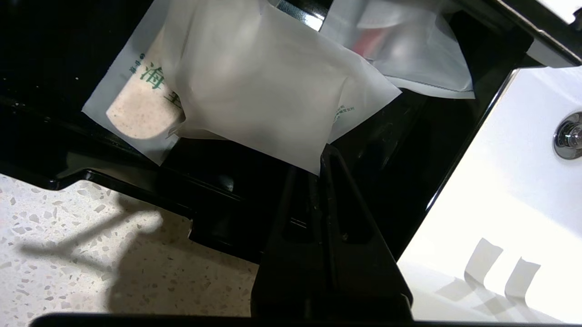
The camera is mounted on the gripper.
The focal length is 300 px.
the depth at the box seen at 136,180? Around 113 millimeters.
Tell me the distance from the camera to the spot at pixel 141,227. The depth is 157 millimeters.
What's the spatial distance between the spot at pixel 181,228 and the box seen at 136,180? About 55 millimeters apart.
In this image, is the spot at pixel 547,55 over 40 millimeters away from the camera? Yes
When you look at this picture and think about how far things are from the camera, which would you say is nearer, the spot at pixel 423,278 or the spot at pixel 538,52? The spot at pixel 538,52 sits closer.
